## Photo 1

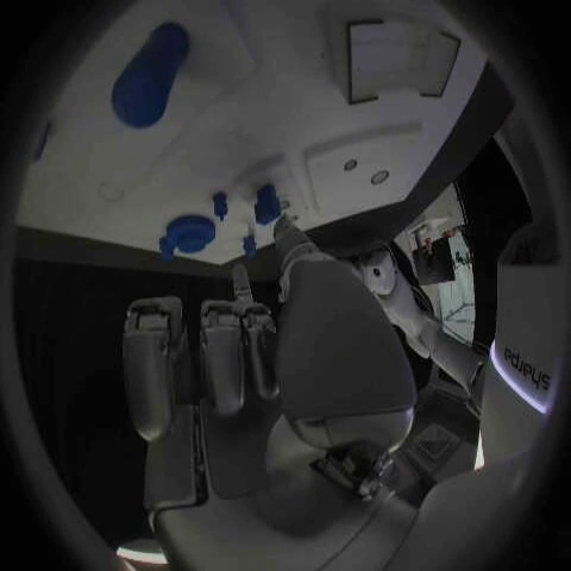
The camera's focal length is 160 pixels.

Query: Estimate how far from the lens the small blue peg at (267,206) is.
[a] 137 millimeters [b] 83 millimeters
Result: a
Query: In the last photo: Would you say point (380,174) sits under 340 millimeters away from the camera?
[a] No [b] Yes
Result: b
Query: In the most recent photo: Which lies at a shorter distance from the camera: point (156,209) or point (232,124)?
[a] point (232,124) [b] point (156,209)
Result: a
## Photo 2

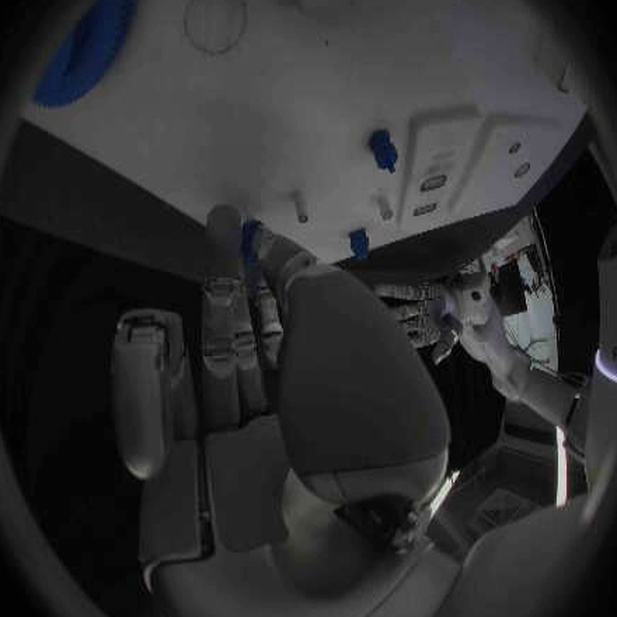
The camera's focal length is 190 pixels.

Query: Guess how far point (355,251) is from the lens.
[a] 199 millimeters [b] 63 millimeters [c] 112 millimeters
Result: a
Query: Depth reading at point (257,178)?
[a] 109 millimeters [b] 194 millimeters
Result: a
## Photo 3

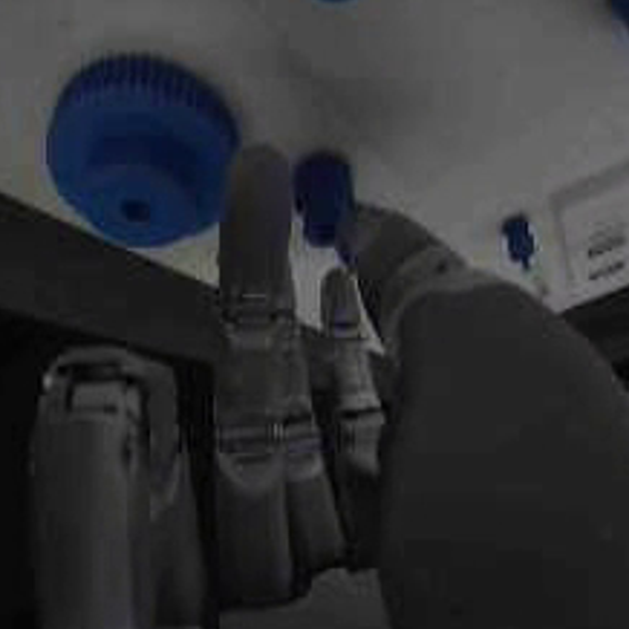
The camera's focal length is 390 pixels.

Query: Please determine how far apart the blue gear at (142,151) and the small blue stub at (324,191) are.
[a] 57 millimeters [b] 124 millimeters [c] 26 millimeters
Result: a
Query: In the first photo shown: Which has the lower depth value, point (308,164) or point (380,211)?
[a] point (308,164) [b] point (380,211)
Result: a
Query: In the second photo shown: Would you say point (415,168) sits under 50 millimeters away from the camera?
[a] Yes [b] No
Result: b
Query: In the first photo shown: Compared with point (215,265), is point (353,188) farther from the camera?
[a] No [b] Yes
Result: a
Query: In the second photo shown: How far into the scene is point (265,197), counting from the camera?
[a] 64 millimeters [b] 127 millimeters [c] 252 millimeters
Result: b
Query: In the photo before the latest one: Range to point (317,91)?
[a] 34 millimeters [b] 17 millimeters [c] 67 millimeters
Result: c
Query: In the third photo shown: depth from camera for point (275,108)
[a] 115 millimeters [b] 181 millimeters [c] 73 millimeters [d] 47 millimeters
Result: a
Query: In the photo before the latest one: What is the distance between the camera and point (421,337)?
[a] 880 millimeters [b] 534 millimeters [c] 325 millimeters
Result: c
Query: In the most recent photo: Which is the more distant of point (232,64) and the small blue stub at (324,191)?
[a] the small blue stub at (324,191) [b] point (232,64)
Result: a
